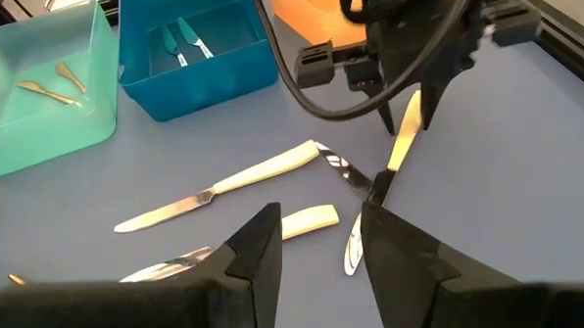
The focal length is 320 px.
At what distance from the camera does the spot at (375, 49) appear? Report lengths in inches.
9.9in
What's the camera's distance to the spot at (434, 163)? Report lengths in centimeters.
30.3cm
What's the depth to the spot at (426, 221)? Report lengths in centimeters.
27.1cm
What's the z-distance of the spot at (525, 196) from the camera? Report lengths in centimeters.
27.0cm
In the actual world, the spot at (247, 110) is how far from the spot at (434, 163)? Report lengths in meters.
0.216m
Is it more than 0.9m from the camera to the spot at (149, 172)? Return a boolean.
False
